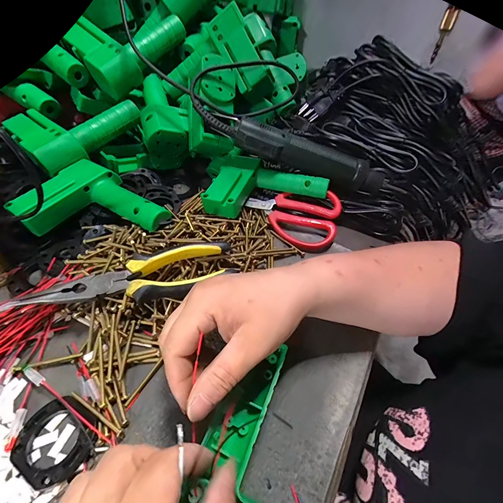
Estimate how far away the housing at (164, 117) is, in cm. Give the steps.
Edges: (157, 76), (159, 170)
True size parallel to the image plane ≈ 14.4 cm
Size in pixels = sqrt((159 - 157)^2 + (170 - 76)^2) = 94 px
Focal length ≈ 270 px
Depth = focal length * true size / size in pixels = 270 * 14.4 / 94 = 41.4 cm
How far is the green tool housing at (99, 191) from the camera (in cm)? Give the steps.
Edges: (8, 212), (159, 205)
True size parallel to the image plane ≈ 17.7 cm
Size in pixels = sqrt((159 - 8)^2 + (212 - 205)^2) = 151 px
Depth = focal length * true size / size in pixels = 270 * 17.7 / 151 = 31.6 cm
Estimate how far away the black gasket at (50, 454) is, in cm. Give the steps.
Edges: (88, 409), (28, 483)
True size parallel to the image plane ≈ 7.1 cm
Size in pixels = sqrt((88 - 28)^2 + (483 - 409)^2) = 95 px
Depth = focal length * true size / size in pixels = 270 * 7.1 / 95 = 20.2 cm
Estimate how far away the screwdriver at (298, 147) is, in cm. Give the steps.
Edges: (195, 108), (383, 181)
True size parallel to the image plane ≈ 27.2 cm
Size in pixels = sqrt((383 - 195)^2 + (181 - 108)^2) = 202 px
Depth = focal length * true size / size in pixels = 270 * 27.2 / 202 = 36.4 cm
